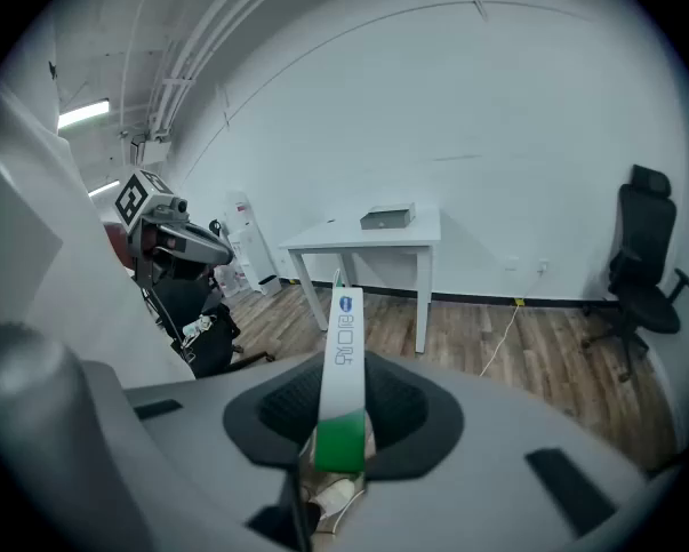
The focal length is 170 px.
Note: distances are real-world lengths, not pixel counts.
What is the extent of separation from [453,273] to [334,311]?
128.5 centimetres

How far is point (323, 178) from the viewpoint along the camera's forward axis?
1213 millimetres

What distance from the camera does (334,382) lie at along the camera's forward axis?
0.086 m

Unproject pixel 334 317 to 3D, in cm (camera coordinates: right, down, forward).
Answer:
(-0.7, 2.7, 11.1)

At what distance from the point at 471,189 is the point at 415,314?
93.3 centimetres

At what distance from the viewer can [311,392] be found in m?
0.085

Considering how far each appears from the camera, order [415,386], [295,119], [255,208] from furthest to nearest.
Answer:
[255,208]
[295,119]
[415,386]

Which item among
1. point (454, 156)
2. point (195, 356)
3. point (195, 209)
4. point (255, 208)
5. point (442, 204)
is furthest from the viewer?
point (195, 209)

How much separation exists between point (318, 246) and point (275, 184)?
108.2 centimetres

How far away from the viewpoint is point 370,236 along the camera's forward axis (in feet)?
2.443

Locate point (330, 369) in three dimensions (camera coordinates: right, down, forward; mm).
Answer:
(-8, 53, 90)

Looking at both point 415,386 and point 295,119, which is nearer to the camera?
point 415,386

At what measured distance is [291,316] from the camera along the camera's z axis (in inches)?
61.32

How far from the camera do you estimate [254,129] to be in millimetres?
1209

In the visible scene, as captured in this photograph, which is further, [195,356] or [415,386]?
[195,356]

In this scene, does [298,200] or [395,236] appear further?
[298,200]

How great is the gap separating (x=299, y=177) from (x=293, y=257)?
764mm

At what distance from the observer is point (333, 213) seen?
4.402ft

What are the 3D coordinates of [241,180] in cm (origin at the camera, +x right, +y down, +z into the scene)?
(-116.6, -107.5, 162.0)

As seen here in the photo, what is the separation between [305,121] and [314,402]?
1.566 metres

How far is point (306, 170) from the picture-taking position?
123.9cm

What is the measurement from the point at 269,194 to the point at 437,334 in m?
1.896

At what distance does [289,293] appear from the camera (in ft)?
6.303
